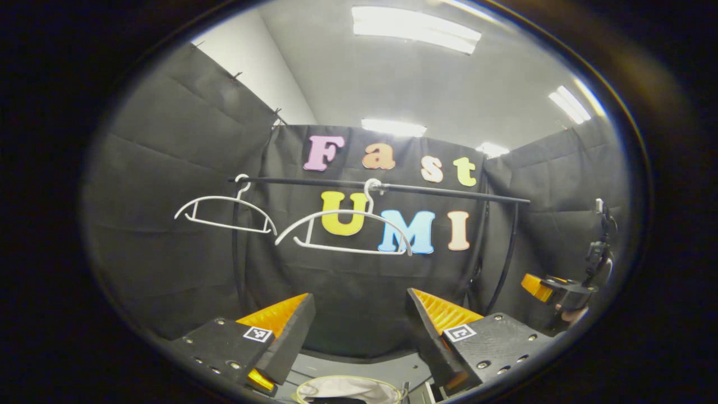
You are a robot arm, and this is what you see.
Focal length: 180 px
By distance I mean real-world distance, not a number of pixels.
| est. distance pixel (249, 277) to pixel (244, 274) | 3.9 cm |
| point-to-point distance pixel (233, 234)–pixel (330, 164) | 91.7 cm |
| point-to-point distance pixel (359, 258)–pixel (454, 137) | 337.0 cm |
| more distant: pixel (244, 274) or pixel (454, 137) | pixel (454, 137) |
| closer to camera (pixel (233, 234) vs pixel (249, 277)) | pixel (233, 234) |
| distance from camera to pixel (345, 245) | 105.4 cm |
